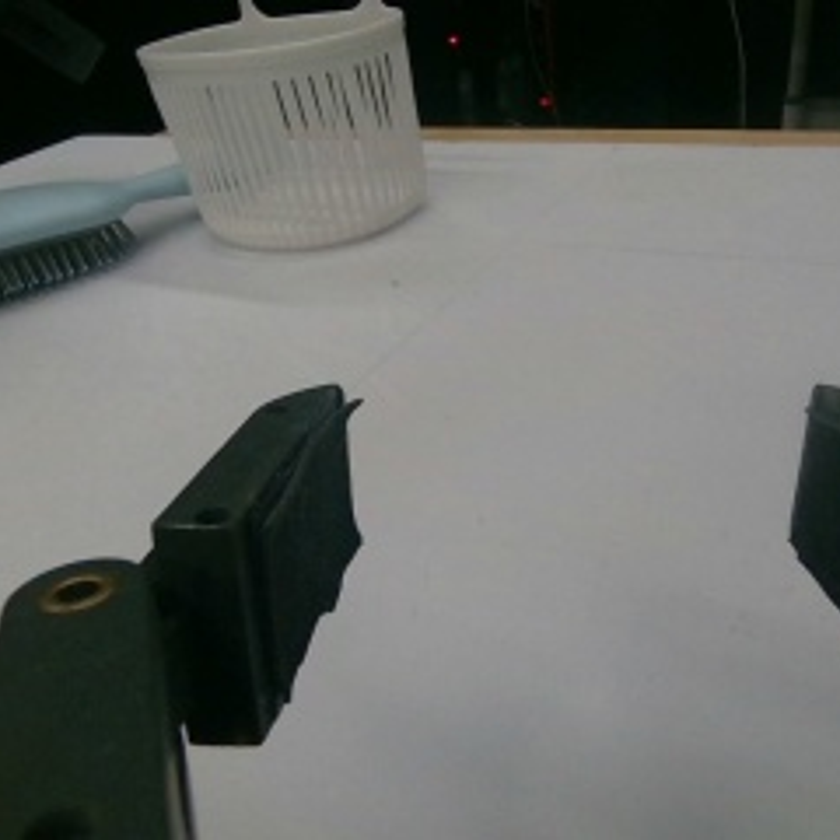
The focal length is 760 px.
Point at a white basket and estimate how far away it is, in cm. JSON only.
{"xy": [285, 99], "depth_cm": 33.3}
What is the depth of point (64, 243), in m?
0.381
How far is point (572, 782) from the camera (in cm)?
14.4
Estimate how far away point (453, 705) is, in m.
0.161
